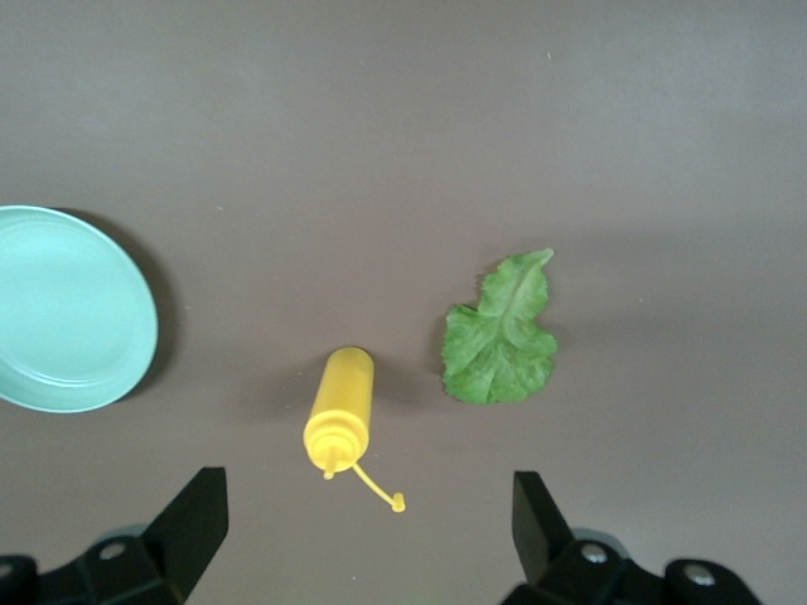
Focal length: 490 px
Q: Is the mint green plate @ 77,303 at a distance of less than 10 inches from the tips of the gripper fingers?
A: No.
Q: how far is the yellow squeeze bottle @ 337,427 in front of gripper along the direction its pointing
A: Roughly 18.1 centimeters ahead of the tips.
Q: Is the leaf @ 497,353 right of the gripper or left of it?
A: From what I can see, right.
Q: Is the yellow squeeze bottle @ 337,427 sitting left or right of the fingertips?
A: My answer: left.
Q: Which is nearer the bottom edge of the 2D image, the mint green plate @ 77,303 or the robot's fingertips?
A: The robot's fingertips are nearer the bottom of the 2D image than the mint green plate @ 77,303.
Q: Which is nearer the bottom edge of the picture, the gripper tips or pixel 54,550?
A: Pixel 54,550 is nearer the bottom of the picture than the gripper tips.
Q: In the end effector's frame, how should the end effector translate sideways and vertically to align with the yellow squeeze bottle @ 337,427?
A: You'd move 3.7 centimeters to the left and 5.0 centimeters down.
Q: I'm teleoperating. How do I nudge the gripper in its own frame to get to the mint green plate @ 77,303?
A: The fingertips will meet the mint green plate @ 77,303 after a gripper-frame move of 29.8 centimeters to the left, 2.7 centimeters up and 30.2 centimeters forward.
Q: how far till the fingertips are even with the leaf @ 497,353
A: About 31.5 centimeters.
